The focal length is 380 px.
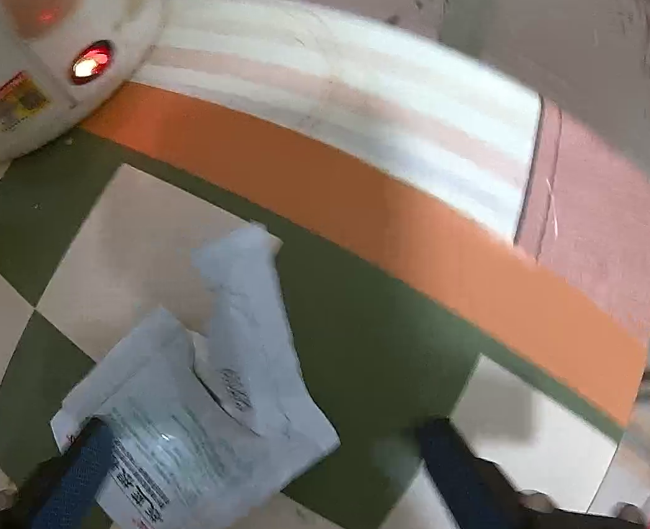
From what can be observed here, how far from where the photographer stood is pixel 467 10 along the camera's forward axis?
24.5 centimetres

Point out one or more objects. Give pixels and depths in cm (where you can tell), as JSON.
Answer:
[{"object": "torn pale grey sachet", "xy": [202, 399], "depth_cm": 10.8}, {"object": "orange band", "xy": [364, 214]}]

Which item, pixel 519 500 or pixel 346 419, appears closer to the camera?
pixel 519 500

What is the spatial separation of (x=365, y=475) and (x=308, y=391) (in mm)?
32

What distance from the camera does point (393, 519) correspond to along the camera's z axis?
99mm

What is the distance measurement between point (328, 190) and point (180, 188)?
5.3 cm

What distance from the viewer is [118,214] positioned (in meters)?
0.130

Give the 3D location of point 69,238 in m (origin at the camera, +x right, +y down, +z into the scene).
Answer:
(-0.099, -0.013, 0.128)

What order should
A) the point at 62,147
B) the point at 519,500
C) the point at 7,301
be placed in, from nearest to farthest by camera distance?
the point at 519,500
the point at 7,301
the point at 62,147

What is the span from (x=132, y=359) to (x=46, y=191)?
0.090m

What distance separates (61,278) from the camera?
0.123m

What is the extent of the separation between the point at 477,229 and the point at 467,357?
0.044 meters

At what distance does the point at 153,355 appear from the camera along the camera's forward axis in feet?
0.369

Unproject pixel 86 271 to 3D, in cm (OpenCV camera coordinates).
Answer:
(-8.7, 0.1, 12.3)

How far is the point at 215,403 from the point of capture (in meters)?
0.107

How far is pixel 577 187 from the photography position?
134mm

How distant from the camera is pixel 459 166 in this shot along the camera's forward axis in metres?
0.134

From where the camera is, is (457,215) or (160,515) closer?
(160,515)
